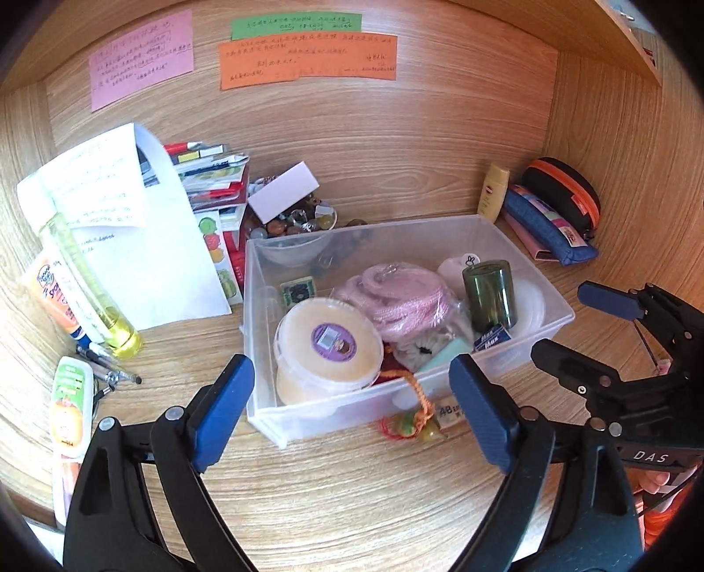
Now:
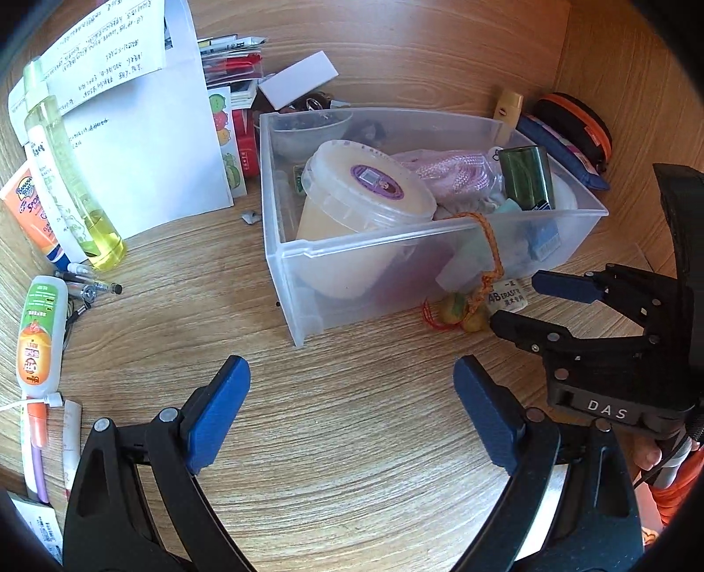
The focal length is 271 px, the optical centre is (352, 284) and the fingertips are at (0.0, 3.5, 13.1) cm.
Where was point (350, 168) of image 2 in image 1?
[311, 333]
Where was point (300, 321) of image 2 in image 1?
[281, 436]
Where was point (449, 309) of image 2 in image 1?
[401, 425]
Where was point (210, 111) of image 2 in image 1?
[202, 235]
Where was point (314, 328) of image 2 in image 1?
[295, 435]
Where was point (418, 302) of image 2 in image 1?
[377, 417]
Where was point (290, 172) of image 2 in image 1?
[279, 288]
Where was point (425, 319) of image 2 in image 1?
[382, 430]
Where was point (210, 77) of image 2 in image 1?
[197, 205]
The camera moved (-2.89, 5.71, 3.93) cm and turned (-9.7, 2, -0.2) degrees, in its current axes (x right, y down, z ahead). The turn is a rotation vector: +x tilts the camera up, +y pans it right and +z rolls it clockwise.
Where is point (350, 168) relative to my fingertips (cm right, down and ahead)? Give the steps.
Same point in image 1: (311, 333)
Lens distortion: small
Corrected for the turn = (311, 333) rotated by (9.7, -2, 0.2) degrees = (302, 287)
Disparity in y = 287 − 168 = 119 px
Pixels from centre = 287 − 284 = 3 px
Depth = (focal length × move down − pixels from centre × move ahead) / disparity = (271 × 5.71 − 3 × 3.93) / 119 = (1547.41 − 11.79) / 119 = 1535.62 / 119 = 12.9 cm
Right of the camera ≈ -0.1 cm
Down from the camera ≈ -5.9 cm
Offset = (right, down, depth) − fingertips = (-0.1, -5.9, 12.9) − (0.0, 3.5, 13.1) = (-0.1, -9.4, -0.2) cm
Between the fingers? no
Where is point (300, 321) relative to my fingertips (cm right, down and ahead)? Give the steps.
Same point in image 1: (281, 436)
Lens distortion: too large to triangulate
Estimated depth ≈ 13.4 cm
Right of the camera = (x − centre x) × depth / focal length = (300 − 352) × 13.4 / 271 = -2.6 cm
Down from the camera = (y − centre y) × depth / focal length = (321 − 284) × 13.4 / 271 = 1.8 cm
Offset = (right, down, depth) − fingertips = (-2.6, 1.8, 13.4) − (0.0, 3.5, 13.1) = (-2.6, -1.7, 0.3) cm
Between the fingers? maybe
